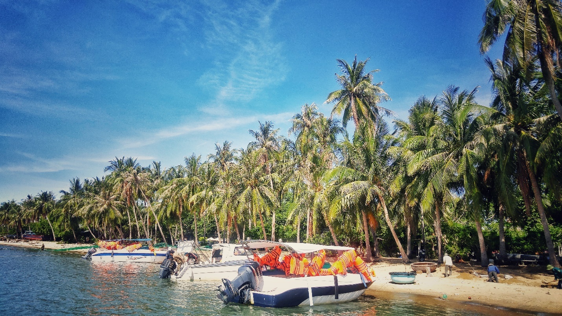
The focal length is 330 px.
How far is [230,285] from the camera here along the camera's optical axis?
1709 cm

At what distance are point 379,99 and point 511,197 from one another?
20.5 meters

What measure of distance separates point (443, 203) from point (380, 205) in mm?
4906

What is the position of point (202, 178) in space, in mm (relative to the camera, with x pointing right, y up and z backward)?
(-11509, -3044, -48344)

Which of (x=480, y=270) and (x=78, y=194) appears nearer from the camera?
(x=480, y=270)

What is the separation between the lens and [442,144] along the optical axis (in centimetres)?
2255

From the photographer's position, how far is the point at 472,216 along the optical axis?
2292 cm

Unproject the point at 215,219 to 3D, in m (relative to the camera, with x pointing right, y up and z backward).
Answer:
(-9.35, -8.79, -46.81)

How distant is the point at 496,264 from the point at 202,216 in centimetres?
3765

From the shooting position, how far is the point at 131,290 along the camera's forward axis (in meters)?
22.3

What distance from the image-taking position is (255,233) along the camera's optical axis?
4659 centimetres

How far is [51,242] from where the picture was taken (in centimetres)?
7719

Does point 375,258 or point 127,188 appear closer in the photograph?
point 375,258

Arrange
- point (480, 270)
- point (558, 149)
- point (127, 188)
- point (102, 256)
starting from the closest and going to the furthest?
1. point (558, 149)
2. point (480, 270)
3. point (102, 256)
4. point (127, 188)

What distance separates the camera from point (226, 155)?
51.7 m

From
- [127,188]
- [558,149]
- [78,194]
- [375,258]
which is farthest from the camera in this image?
[78,194]

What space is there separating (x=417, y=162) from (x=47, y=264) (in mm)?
40802

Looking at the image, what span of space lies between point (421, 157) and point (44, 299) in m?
25.4

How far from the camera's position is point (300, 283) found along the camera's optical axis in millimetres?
16969

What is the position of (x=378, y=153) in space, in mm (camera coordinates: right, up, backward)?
(7907, 398, -26531)

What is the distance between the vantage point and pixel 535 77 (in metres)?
17.8

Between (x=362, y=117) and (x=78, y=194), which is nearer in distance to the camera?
(x=362, y=117)

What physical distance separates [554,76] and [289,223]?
103 ft
